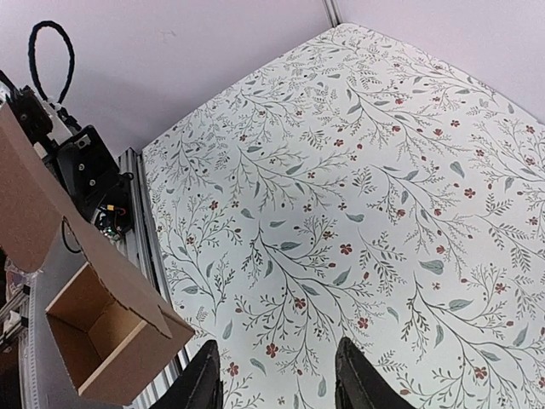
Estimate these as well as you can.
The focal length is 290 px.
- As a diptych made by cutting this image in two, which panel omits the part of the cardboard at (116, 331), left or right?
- right
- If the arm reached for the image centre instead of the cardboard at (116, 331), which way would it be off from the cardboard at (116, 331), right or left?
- right
